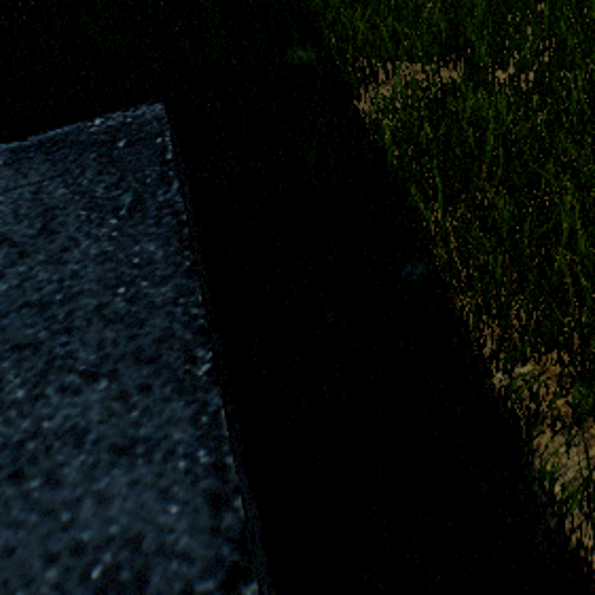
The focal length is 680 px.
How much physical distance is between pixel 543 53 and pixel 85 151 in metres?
4.31

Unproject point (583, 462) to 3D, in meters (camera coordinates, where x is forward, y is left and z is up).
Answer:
(3.43, -1.39, -0.76)

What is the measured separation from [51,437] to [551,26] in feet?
19.6

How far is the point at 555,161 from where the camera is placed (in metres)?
4.47

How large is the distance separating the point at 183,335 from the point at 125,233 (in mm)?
1071

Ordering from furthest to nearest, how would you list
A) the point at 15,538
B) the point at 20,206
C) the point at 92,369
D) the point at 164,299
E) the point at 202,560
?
the point at 20,206 → the point at 164,299 → the point at 92,369 → the point at 15,538 → the point at 202,560

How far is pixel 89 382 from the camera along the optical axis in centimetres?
355

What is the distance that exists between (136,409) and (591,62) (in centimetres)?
491

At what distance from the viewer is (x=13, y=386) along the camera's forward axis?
3.64 meters

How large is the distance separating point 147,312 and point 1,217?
1.71 metres

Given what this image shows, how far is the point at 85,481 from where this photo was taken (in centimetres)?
316

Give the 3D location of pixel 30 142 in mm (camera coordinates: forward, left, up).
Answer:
(5562, 2166, 1298)

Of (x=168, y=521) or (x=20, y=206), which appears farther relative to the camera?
(x=20, y=206)

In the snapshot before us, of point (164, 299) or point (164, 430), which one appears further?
point (164, 299)

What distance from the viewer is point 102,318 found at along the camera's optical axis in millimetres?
3859

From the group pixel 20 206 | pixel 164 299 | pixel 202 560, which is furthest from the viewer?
pixel 20 206

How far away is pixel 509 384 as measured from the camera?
3.48 m

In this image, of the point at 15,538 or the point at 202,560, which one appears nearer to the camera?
the point at 202,560

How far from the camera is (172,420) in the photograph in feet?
10.8

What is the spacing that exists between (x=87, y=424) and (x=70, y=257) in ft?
4.35

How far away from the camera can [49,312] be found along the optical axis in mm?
3989

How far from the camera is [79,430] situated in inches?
132

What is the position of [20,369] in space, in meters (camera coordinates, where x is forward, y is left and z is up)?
(3.72, 1.39, -0.31)
